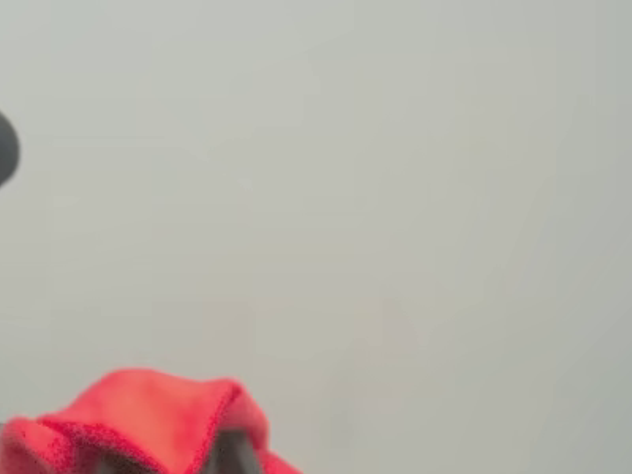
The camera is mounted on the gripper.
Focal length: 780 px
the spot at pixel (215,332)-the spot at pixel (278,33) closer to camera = spot at pixel (278,33)
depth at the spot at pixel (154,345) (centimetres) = 78.5
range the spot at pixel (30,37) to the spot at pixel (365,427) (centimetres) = 48.5
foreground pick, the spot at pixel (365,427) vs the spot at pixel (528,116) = spot at pixel (528,116)
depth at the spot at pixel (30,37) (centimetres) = 70.4
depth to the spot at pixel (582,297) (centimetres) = 68.9
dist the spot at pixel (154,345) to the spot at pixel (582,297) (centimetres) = 39.4
